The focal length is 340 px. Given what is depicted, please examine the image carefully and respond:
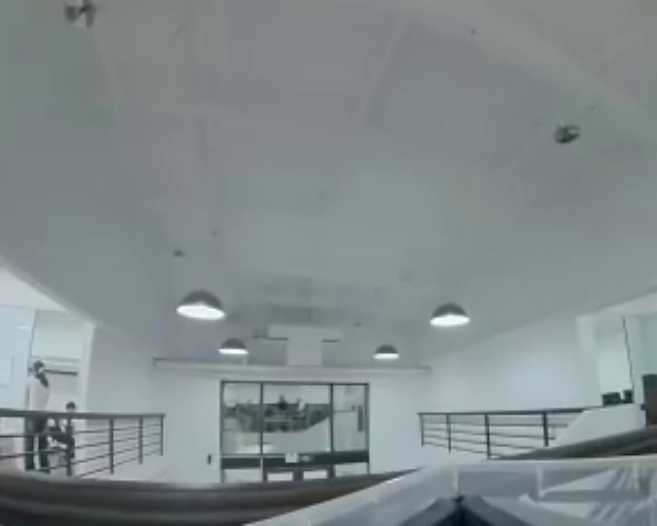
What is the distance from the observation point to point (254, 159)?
3760mm

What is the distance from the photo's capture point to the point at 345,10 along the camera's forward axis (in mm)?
2245

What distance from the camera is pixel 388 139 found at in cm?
333.4

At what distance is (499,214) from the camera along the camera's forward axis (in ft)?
13.34

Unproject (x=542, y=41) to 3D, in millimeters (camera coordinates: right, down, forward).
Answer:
(1415, -1723, 2027)

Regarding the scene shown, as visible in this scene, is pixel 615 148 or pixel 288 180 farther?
pixel 288 180

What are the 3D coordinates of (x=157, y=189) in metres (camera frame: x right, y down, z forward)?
(-2.025, -0.880, 4.163)

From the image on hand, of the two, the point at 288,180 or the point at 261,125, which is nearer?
the point at 261,125

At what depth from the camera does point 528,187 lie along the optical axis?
3.55m

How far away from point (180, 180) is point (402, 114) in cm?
254.3

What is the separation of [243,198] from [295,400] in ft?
15.35

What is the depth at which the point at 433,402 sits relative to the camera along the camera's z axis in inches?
273.29

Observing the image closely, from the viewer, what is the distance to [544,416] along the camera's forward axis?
148.69 inches

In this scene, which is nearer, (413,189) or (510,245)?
(413,189)

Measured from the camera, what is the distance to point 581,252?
10.923ft

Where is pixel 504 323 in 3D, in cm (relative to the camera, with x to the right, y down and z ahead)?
(262.6, 88.0, 464.7)

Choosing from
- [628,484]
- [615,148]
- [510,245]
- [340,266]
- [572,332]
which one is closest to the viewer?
[628,484]

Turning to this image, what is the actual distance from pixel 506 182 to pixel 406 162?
1.19m

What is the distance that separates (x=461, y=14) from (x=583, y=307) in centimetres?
328.2

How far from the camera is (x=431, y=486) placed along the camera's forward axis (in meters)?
0.40

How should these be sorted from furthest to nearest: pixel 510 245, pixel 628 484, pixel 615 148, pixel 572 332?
pixel 510 245 → pixel 572 332 → pixel 615 148 → pixel 628 484

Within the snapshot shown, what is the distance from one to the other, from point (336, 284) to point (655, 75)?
5380 mm

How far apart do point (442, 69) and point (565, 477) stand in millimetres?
2941
